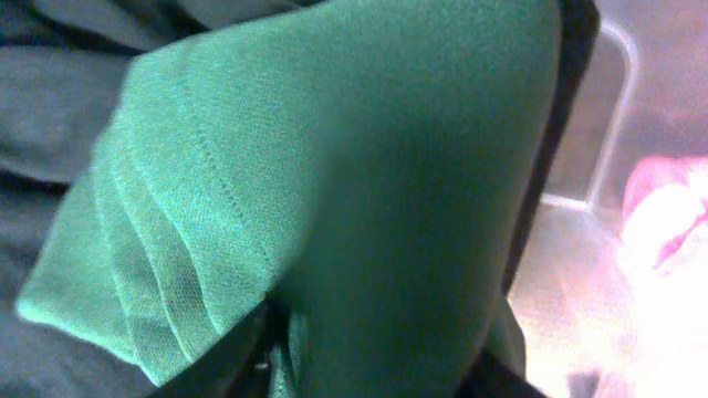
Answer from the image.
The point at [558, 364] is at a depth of 159 mm.
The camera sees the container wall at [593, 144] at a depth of 143 mm.
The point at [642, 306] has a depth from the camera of 142 mm.
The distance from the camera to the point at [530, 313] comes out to 160 mm.
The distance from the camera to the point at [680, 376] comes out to 141 mm.
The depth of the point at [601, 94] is 141 mm.
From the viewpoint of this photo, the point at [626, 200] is 138 mm away.
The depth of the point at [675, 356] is 141 mm.
